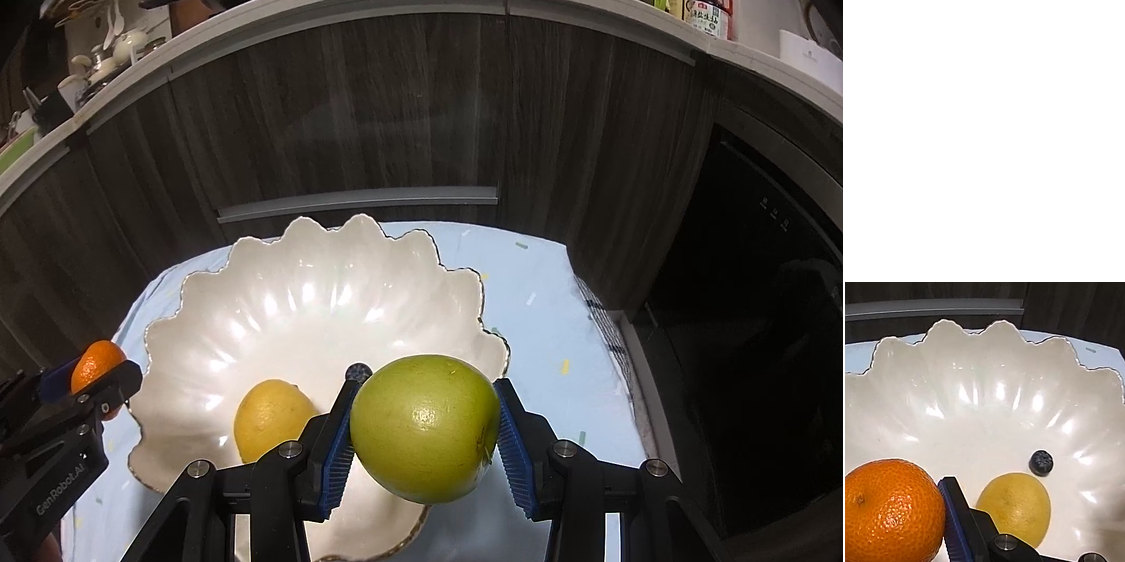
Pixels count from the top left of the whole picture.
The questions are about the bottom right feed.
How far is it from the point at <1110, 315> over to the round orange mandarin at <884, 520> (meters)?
roughly 0.748 meters
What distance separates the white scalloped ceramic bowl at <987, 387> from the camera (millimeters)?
I'd say 297 millimeters.
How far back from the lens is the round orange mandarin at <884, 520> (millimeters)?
87 millimeters.
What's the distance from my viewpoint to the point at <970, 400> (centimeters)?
Roughly 29.3 centimeters.
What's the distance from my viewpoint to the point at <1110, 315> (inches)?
27.0 inches.
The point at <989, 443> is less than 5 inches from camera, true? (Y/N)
N
